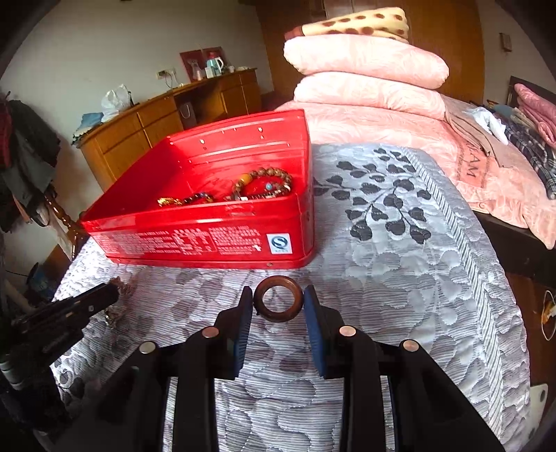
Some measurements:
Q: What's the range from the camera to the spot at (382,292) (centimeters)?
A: 13.9
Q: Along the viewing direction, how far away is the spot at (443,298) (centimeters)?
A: 12.2
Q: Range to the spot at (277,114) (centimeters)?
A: 28.2
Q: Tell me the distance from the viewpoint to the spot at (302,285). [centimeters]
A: 15.8
